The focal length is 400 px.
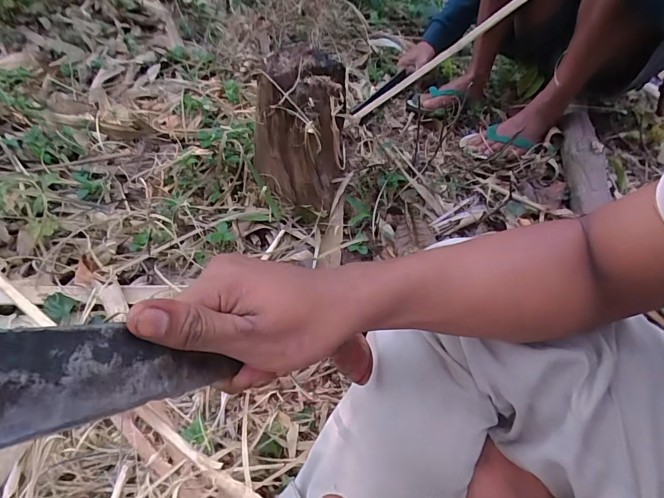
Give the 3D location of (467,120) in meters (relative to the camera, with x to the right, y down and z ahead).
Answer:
(0.309, -0.295, 0.926)

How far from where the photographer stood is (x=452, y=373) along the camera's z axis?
336 millimetres

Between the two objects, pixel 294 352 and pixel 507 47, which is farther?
pixel 507 47

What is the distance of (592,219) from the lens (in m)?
0.315

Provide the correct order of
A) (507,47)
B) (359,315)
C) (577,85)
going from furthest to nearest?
(507,47)
(577,85)
(359,315)

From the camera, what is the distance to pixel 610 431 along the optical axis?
0.309 m

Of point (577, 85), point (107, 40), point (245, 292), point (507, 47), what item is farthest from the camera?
point (107, 40)

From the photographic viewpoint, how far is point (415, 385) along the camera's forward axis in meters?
0.343

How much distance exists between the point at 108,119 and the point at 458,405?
924 millimetres

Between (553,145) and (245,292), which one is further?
(553,145)

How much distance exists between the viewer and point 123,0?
4.270 ft

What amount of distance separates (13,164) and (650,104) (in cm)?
152.5

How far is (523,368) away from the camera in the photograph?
0.321m

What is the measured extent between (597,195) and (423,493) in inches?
24.17

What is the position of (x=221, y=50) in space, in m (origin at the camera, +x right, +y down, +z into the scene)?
(-0.305, -0.549, 1.116)

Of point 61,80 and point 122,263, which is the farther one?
point 61,80

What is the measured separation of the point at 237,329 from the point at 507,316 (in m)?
0.195

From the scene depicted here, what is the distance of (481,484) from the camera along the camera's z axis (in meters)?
0.348

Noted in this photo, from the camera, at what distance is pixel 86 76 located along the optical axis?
41.46 inches

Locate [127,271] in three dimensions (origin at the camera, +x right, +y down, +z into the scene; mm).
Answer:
(-326, 36, 645)

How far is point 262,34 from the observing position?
113.3 cm

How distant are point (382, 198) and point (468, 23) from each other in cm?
63.6

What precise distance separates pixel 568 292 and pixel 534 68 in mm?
881
